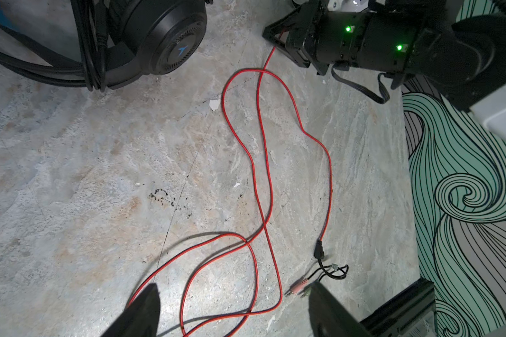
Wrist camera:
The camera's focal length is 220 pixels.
Along the viewing direction, how far away is the small white scrap near (214, 102) in cm?

30.7

How far do I shift left or right to line up with the small white scrap near (214, 102) in cm? Positive means right.

-2.5

What distance is the black headphones from the robot's fingertips in cm?

20.4

need the TCP aimed at the small white scrap near (214, 102), camera frame up or down?

up

